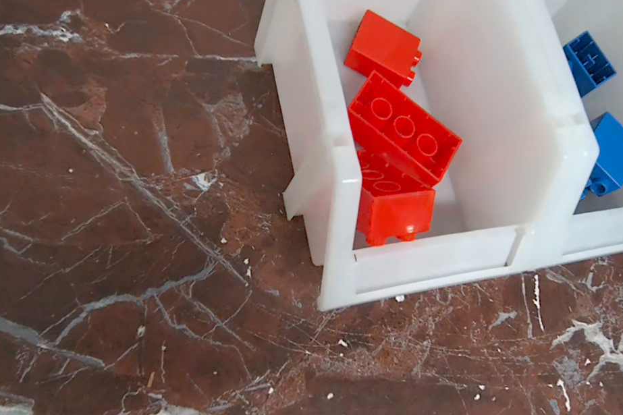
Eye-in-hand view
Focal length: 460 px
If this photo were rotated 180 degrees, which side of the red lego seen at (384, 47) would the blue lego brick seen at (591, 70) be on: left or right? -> Left
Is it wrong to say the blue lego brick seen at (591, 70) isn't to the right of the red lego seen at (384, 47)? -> Yes
